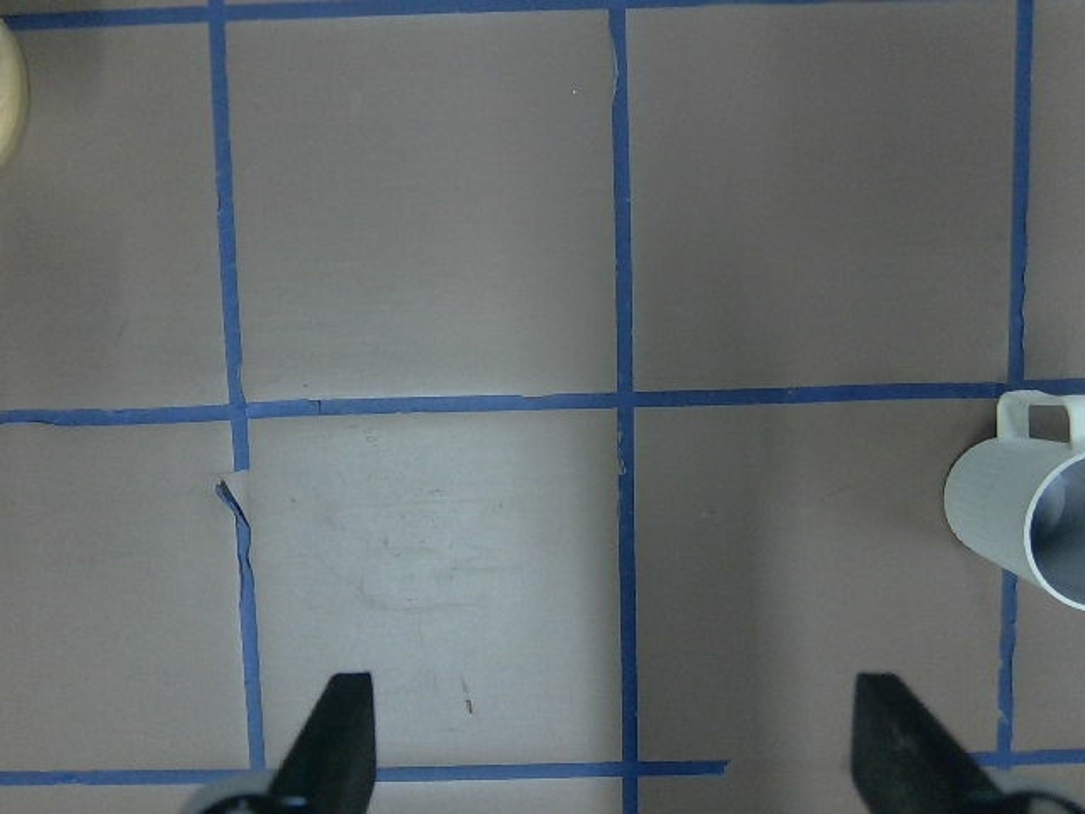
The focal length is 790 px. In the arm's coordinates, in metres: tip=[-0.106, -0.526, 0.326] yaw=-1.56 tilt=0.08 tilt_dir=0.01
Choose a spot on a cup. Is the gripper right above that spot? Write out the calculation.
Cup: pixel (1024, 516)
Going straight down, the gripper lands at: (571, 483)
Gap right in the image ≈ 0.226 m
Gap up in the image ≈ -0.007 m
Image right, in the arm's axes = (cos(yaw), sin(yaw)) = (cos(-1.56), sin(-1.56)) = (0.011, -1.000)
Image up, in the arm's axes = (-sin(yaw), cos(yaw)) = (1.000, 0.011)
Move = gap right × image right + gap up × image up = 0.226 × (0.011, -1.000) + (-0.007) × (1.000, 0.011) = (-0.005, -0.226) m
New position = tip + move = (-0.106, -0.526) + (-0.005, -0.226) = (-0.111, -0.752) m
Length of the move = √((-0.005)² + (-0.226)²) = 0.226 m
Lined up (within 0.02 m)? 0.226 ≥ 0.02, so no
